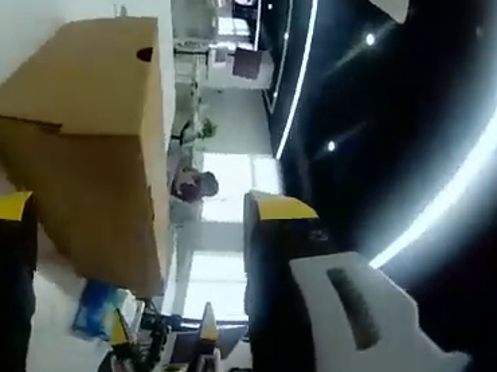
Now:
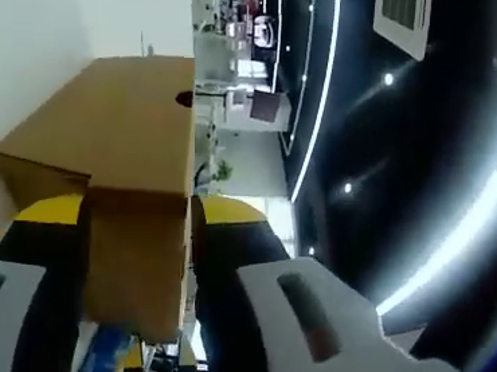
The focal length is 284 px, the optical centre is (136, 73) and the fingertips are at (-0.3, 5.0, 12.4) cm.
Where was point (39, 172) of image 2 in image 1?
[13, 124]
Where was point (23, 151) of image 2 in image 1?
[3, 109]
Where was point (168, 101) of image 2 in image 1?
[130, 57]
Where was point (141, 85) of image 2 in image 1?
[106, 44]
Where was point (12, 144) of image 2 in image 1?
out of view
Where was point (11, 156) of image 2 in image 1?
out of view
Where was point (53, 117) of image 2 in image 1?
[27, 76]
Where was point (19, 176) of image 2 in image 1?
out of view
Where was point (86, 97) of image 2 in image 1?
[58, 57]
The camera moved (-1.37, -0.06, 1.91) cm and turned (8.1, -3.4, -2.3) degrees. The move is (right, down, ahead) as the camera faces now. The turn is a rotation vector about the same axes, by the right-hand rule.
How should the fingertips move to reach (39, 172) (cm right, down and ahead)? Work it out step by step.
Same point in image 1: (13, 124)
Lens distortion: too large to triangulate
Depth by eye ≈ 13.3 cm
Right of the camera ≈ -4.9 cm
Down from the camera ≈ 5.0 cm
From the fingertips = (right, down, depth) - fingertips = (-4.9, 5.0, 13.3) - (-0.3, 5.0, 12.4) = (-4.6, 0.0, 0.9) cm
Between the fingers? maybe
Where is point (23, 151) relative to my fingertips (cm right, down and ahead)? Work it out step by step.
Same point in image 1: (3, 109)
Lens distortion: too large to triangulate
Depth by eye ≈ 14.1 cm
Right of the camera ≈ -6.1 cm
Down from the camera ≈ 4.2 cm
From the fingertips = (right, down, depth) - fingertips = (-6.1, 4.2, 14.1) - (-0.3, 5.0, 12.4) = (-5.8, -0.8, 1.7) cm
Between the fingers? no
